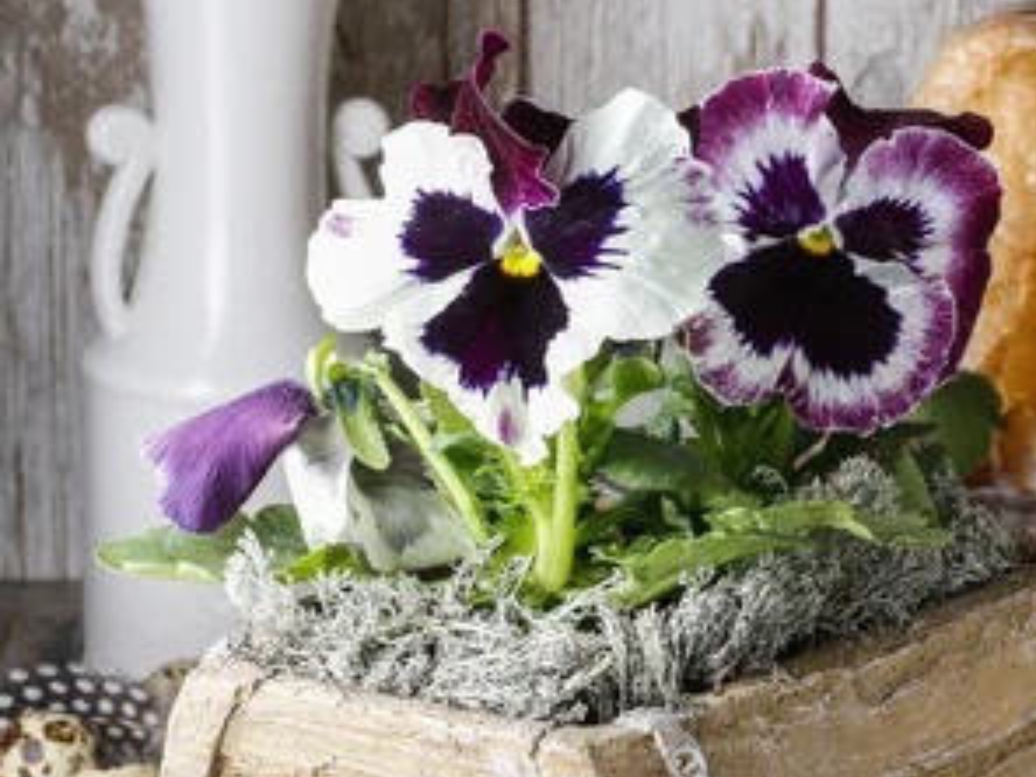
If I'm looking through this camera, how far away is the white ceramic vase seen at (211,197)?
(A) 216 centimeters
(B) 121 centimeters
(B) 121 centimeters
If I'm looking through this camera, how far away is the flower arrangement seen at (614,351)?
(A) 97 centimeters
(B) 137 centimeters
(A) 97 centimeters
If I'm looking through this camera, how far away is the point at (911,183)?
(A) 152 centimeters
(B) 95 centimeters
(B) 95 centimeters
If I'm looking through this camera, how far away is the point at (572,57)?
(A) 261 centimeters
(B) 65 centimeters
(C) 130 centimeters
(C) 130 centimeters
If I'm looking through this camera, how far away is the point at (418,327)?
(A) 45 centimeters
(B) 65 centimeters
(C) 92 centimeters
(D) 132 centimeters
(C) 92 centimeters
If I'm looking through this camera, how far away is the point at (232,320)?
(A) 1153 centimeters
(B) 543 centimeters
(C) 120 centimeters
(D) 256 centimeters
(C) 120 centimeters
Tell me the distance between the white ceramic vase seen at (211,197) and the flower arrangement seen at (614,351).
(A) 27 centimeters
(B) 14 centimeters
(A) 27 centimeters
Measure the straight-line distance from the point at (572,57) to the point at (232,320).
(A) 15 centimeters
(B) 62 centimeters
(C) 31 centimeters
(A) 15 centimeters
